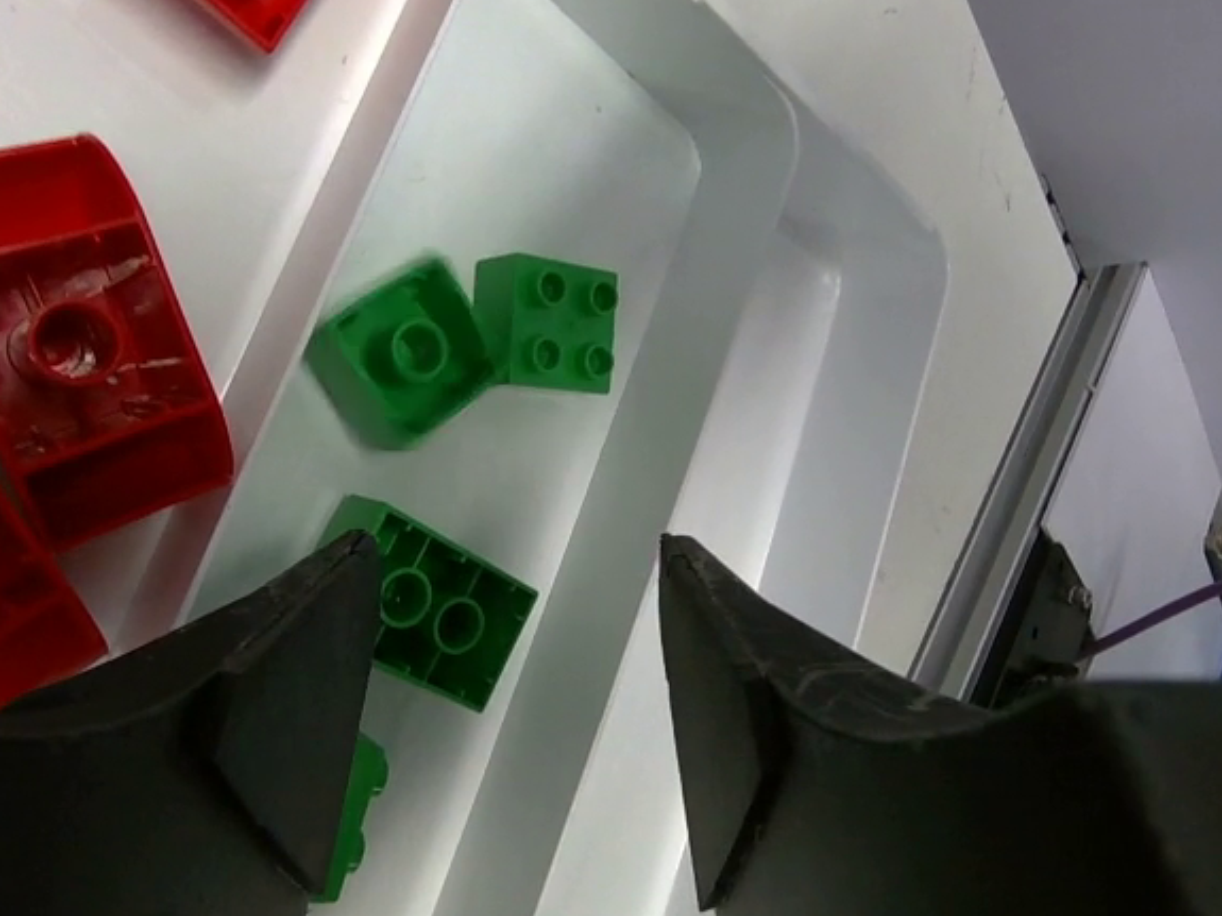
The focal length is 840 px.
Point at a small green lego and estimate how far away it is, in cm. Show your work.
Location: (400, 360)
Endpoints: (335, 404), (472, 315)
Size in the image = √((472 − 335)² + (404 − 315)²) = 163 px
Physical size ≈ 3.7 cm
Distance = focal length × physical size / size in the image = 840 × 3.7 / 163 = 19.1 cm
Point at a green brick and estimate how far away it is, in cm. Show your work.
Location: (547, 311)
Endpoints: (537, 384), (551, 260)
Size in the image = √((551 − 537)² + (384 − 260)²) = 125 px
Physical size ≈ 3.0 cm
Distance = focal length × physical size / size in the image = 840 × 3.0 / 125 = 20.2 cm
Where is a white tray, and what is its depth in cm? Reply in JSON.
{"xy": [593, 122], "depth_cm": 23.1}
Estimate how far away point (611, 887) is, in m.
0.259
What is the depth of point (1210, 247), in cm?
45.6
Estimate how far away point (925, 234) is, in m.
0.270
